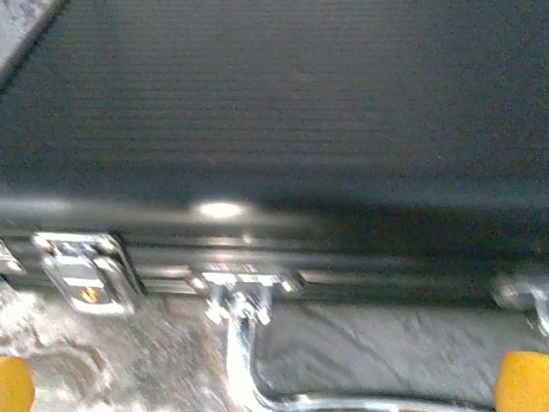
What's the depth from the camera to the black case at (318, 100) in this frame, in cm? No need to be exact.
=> roughly 15 cm
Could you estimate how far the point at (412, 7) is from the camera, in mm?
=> roughly 181 mm
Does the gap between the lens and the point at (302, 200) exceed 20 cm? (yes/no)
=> no
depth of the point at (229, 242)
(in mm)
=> roughly 132 mm
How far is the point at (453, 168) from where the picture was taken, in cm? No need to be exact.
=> roughly 13 cm
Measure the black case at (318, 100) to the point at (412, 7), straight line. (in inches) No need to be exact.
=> roughly 3 in
